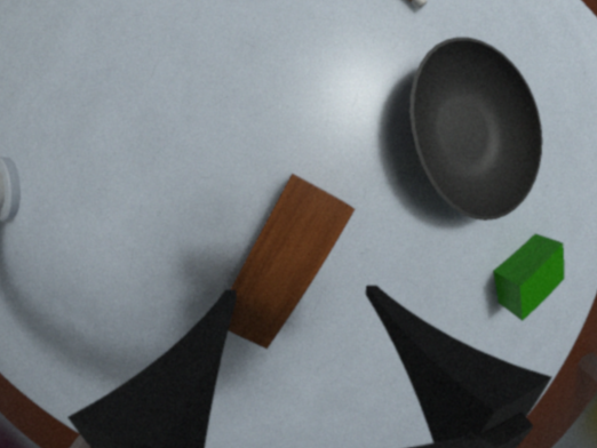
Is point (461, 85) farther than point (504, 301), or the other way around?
point (504, 301)

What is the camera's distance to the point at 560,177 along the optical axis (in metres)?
0.217

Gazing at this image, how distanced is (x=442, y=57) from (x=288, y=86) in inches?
5.27

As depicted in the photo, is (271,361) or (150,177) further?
(271,361)

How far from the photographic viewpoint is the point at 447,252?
231 mm

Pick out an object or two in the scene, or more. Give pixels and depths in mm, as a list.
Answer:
- block (286, 258): 183 mm
- bowl (475, 128): 203 mm

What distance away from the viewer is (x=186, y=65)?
0.627 ft

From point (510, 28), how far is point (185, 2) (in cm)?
36.3

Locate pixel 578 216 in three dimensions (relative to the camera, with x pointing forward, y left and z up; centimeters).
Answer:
(22.9, -39.8, -0.1)

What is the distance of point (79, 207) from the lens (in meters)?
0.216

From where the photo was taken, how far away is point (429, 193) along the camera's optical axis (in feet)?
0.718

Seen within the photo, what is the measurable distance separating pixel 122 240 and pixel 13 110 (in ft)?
0.905

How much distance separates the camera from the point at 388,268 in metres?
0.232

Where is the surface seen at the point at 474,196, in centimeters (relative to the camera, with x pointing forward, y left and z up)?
(20.1, -15.7, 2.2)

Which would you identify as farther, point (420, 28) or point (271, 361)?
point (271, 361)

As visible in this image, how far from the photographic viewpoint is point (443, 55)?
16.5cm

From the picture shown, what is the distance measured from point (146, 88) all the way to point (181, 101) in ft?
0.135

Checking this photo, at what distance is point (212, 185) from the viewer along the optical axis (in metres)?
0.214
